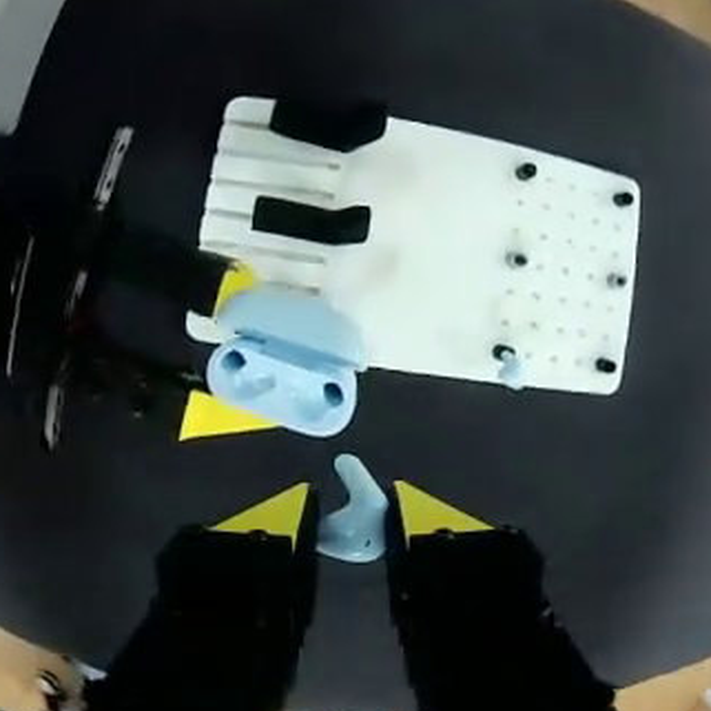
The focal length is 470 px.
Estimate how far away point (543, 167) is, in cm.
29.0
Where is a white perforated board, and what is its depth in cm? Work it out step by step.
Location: (435, 295)
Endpoints: (401, 371), (438, 130)
Size in pixels = √((438 - 401)² + (371 - 130)²) = 244 px
True size ≈ 15.6 cm
Depth = focal length × true size / size in pixels = 470 × 15.6 / 244 = 30.0 cm
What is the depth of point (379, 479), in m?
0.296
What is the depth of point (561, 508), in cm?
30.8
